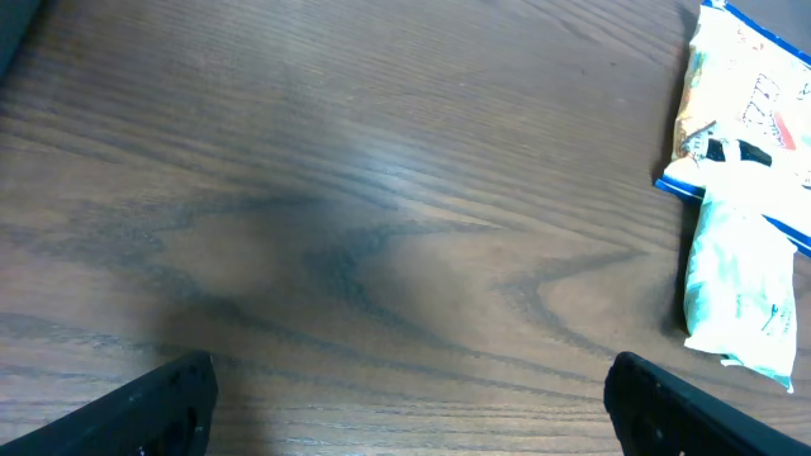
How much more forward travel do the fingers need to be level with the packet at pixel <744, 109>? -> 27 centimeters.
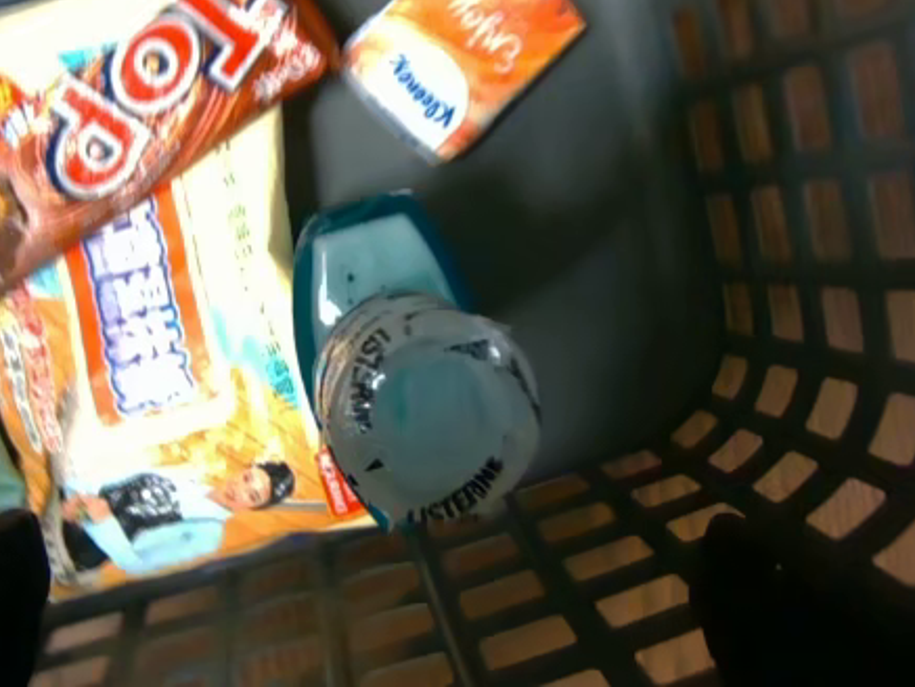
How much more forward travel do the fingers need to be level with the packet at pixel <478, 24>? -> 18 centimeters.
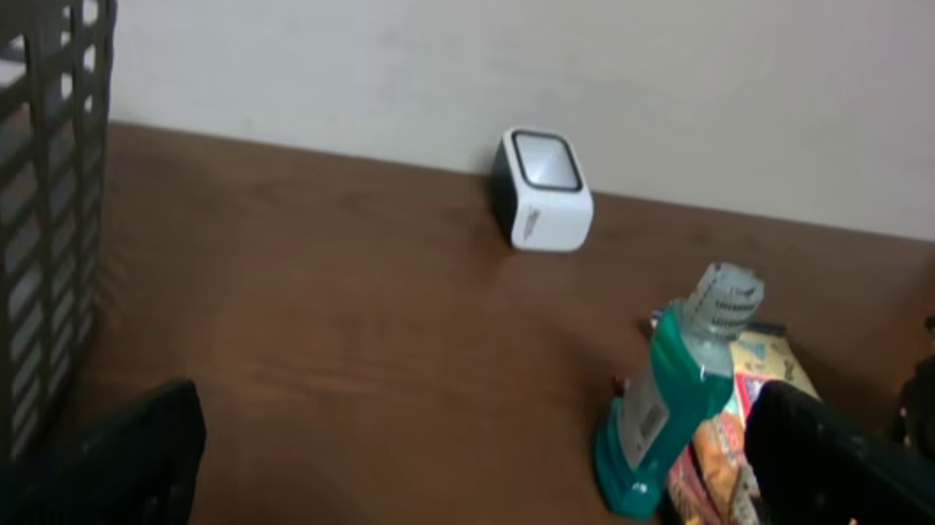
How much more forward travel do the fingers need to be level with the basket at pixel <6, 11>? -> 9 centimeters.
